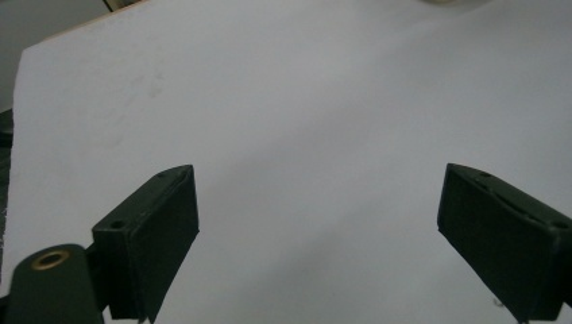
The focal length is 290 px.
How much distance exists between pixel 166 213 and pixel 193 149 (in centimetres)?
13.6

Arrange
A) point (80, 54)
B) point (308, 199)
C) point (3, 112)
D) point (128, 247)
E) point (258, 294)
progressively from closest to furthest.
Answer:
point (128, 247) < point (258, 294) < point (308, 199) < point (80, 54) < point (3, 112)

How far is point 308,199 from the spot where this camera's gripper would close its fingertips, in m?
0.06

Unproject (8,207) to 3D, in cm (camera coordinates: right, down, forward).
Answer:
(-19.2, 3.1, 20.1)

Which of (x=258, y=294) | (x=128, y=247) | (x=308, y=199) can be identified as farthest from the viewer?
(x=308, y=199)

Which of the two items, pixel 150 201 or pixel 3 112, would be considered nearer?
pixel 150 201

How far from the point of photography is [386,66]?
223mm

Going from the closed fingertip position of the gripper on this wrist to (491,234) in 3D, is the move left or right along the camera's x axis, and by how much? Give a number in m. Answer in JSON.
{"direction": "right", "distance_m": 0.043}

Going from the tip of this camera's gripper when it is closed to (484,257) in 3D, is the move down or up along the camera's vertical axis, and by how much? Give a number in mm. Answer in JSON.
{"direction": "down", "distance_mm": 18}

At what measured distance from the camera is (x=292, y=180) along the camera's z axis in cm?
17.8

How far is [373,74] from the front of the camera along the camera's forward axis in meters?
0.22

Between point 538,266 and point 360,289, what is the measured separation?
0.09 m

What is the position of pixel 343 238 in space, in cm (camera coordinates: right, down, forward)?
(3.0, 4.0, 15.3)

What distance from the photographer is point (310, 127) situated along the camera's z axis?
0.20 meters

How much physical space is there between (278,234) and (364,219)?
47 mm

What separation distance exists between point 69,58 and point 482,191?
377 mm

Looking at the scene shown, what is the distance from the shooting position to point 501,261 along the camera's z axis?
7.2 centimetres

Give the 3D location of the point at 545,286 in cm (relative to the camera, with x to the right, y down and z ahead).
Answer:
(5.5, 2.7, 6.2)

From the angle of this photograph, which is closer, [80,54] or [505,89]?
[505,89]

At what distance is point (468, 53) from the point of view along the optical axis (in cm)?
21.7

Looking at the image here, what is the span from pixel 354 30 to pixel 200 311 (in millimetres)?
241

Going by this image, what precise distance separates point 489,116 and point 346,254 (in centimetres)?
12.7

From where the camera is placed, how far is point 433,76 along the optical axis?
0.686 ft

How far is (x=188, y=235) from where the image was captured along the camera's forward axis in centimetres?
8.7

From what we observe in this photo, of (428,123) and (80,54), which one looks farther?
(80,54)

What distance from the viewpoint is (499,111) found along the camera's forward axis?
0.18 meters

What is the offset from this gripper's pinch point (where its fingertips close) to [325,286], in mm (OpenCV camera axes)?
(9, 53, 27)
